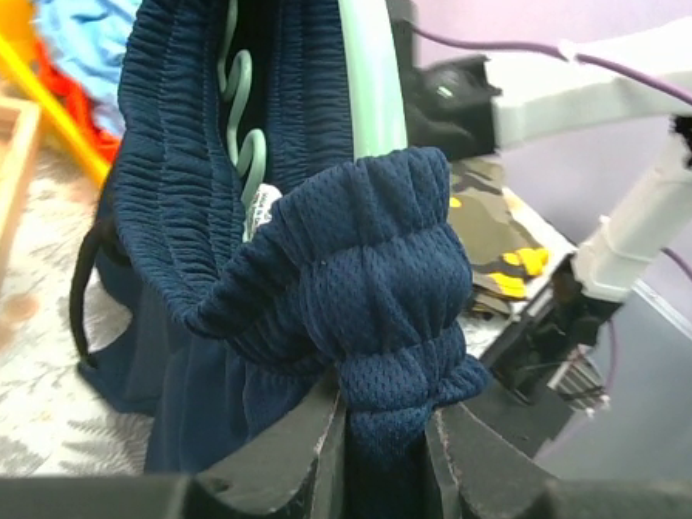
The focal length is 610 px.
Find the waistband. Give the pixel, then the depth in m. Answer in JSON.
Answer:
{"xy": [385, 410], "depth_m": 0.105}

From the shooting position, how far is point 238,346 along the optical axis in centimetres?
14.3

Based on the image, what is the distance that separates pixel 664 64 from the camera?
17.64 inches

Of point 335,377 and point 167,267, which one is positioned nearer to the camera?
point 335,377

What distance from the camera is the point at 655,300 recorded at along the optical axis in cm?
93.8

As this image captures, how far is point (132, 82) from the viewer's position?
20.4 cm

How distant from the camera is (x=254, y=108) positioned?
0.706 ft

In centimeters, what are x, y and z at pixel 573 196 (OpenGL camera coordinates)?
(37.4, 10.2, -97.6)

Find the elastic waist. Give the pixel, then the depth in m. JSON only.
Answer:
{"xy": [373, 278], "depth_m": 0.106}

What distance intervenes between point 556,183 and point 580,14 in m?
0.257

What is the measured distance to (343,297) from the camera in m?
0.108

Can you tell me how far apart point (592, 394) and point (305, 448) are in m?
0.761

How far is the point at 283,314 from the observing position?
0.420ft

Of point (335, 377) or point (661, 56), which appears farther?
point (661, 56)

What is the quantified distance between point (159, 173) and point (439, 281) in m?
0.124

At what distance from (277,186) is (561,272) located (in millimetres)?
564

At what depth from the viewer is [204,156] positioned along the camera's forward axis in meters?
0.208

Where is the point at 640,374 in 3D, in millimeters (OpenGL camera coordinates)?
(416, -162, -818)

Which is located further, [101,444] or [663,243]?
[663,243]
